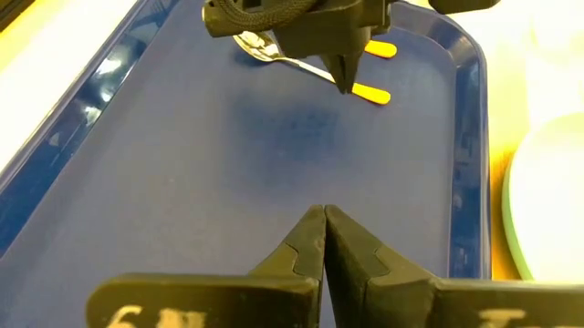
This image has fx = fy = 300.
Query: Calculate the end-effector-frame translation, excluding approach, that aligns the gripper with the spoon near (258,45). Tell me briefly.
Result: Jog 4.7 centimetres left and 6.9 centimetres up.
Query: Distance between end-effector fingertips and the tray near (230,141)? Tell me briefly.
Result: My estimate: 16.1 centimetres.
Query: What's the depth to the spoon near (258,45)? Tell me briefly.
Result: The camera is 29.5 centimetres from the spoon near (258,45).
